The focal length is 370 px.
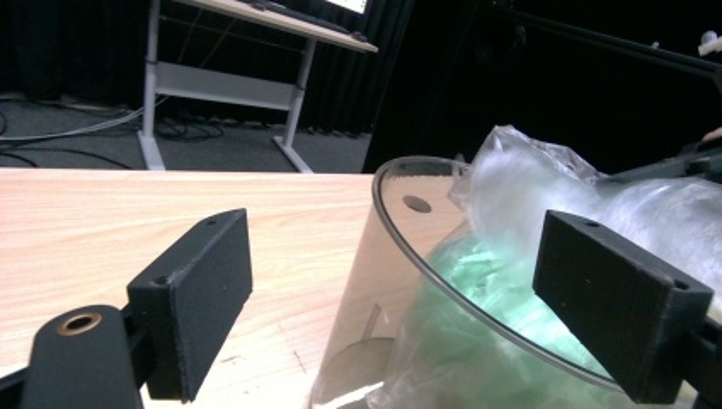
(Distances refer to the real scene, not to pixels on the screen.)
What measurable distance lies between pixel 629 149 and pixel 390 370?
137.9cm

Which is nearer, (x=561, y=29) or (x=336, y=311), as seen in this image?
(x=336, y=311)

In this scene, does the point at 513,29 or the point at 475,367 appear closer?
the point at 475,367

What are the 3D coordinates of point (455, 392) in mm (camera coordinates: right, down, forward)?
(32, 64, 126)

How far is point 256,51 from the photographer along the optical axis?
82.06 inches

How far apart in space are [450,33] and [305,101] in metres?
1.232

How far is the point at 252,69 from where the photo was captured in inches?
83.81

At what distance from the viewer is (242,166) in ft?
6.453

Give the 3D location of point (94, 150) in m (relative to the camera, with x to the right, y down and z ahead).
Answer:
(-1.185, -0.240, 1.630)

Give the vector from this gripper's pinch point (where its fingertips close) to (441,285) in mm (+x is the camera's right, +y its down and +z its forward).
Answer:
(16, 18, 4)

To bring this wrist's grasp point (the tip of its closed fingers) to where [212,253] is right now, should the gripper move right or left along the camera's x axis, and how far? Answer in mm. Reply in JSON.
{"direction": "left", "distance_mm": 41}

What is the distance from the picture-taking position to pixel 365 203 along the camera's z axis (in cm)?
50.1

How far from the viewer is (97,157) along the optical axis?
1595 mm

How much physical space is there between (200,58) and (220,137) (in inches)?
17.36

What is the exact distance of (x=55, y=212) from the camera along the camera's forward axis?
30.9 centimetres

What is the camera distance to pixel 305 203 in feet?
1.481

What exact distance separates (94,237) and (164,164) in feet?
5.309

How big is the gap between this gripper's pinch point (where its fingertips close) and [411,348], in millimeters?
52

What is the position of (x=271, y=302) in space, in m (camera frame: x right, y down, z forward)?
(-0.072, 0.079, 0.299)

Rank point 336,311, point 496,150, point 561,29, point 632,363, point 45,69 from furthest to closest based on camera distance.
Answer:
point 45,69, point 561,29, point 336,311, point 496,150, point 632,363

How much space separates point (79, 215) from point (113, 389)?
340 millimetres

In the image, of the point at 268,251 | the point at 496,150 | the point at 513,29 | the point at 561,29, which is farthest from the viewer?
the point at 513,29

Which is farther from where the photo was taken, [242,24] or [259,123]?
[259,123]

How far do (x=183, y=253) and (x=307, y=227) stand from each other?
1.104ft

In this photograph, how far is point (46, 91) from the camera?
1.832m

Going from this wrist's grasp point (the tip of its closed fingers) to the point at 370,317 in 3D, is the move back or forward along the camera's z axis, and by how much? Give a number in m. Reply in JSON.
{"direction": "forward", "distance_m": 0.040}

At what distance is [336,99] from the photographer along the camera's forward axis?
2.624m
